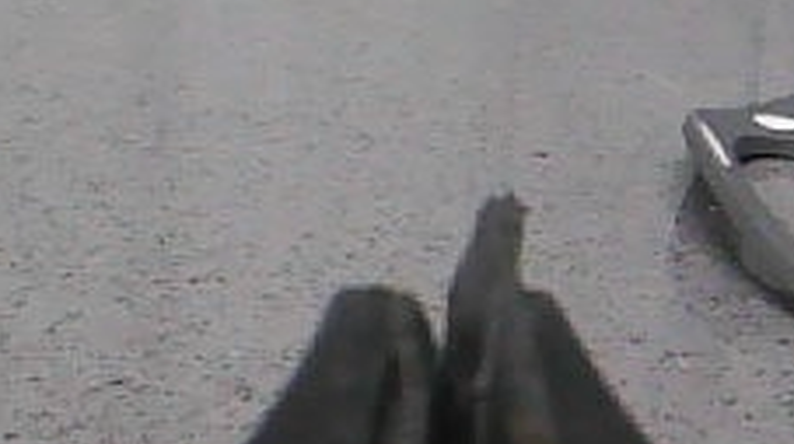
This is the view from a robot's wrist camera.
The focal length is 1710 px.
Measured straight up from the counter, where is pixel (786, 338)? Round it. 0 cm
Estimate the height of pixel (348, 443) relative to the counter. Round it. 13 cm
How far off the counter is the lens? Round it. 18 cm
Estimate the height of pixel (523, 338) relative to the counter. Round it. 13 cm
